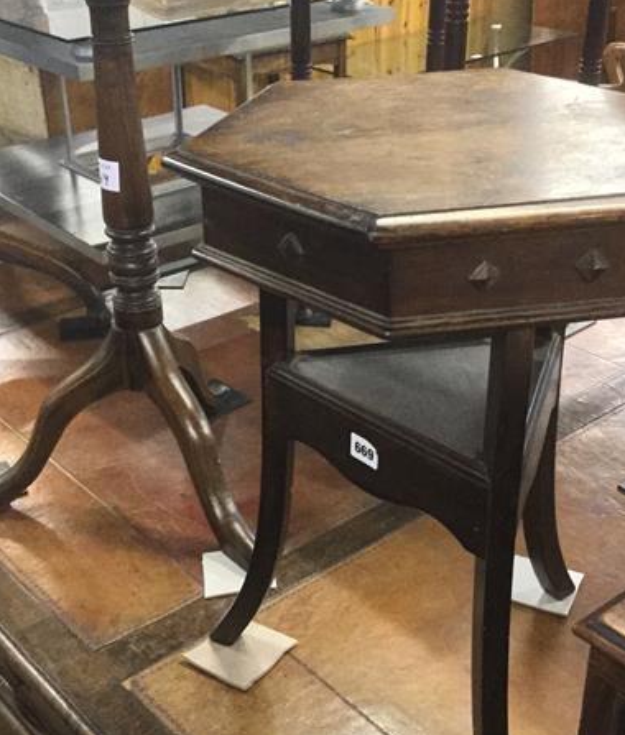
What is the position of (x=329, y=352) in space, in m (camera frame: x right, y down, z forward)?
(0.02, -0.02, 1.17)

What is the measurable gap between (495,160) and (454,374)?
26cm

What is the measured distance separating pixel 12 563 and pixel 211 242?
72 cm

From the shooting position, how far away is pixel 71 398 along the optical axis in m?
1.60

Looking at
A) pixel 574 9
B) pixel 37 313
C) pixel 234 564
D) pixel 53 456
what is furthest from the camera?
pixel 574 9

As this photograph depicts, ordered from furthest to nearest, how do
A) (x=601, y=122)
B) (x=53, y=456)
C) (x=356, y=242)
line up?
(x=53, y=456) → (x=601, y=122) → (x=356, y=242)

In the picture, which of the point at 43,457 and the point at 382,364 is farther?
the point at 43,457

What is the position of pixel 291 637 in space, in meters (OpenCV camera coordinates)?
(-0.03, 0.35, 1.40)

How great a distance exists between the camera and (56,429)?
5.27ft

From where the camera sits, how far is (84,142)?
2.49m

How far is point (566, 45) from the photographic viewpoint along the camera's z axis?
4.96 meters

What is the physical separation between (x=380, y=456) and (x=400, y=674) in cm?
41

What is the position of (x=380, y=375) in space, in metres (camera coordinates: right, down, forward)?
(0.07, 0.01, 1.12)

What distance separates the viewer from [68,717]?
129 centimetres

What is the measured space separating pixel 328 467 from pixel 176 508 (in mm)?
273

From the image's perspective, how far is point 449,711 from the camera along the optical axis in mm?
1289

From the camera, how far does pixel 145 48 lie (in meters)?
1.83

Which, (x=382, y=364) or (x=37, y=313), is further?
(x=37, y=313)

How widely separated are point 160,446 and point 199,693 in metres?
0.60

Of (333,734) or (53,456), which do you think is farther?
(53,456)

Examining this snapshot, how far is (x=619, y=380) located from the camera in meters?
2.03

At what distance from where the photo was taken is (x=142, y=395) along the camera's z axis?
2008 mm

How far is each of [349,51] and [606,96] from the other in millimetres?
3131
